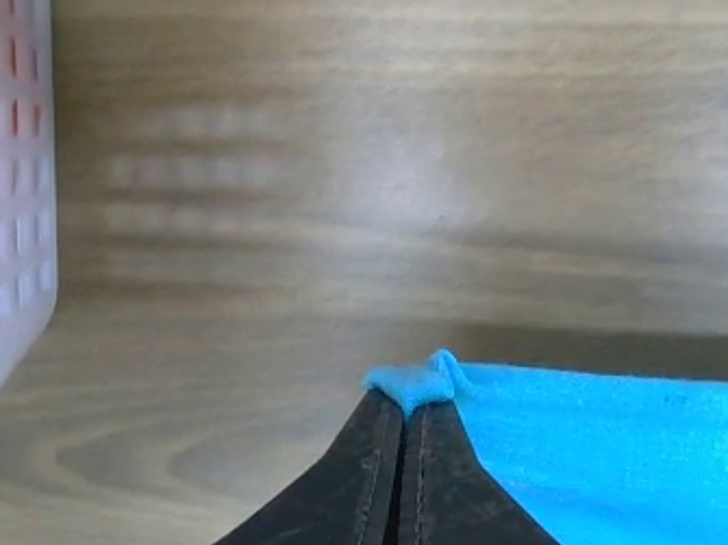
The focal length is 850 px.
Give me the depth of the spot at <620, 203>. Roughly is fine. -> approximately 179 millimetres
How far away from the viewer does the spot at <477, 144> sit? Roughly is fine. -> approximately 182 millimetres
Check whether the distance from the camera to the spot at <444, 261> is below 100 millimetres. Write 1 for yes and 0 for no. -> 0
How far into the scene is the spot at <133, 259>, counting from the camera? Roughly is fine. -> approximately 198 millimetres
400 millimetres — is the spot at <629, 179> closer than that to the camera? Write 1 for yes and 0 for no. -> 1
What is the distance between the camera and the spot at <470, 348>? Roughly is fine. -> approximately 188 millimetres
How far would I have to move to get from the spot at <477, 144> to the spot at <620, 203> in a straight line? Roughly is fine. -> approximately 33 millimetres
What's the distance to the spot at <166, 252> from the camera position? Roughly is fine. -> approximately 196 millimetres
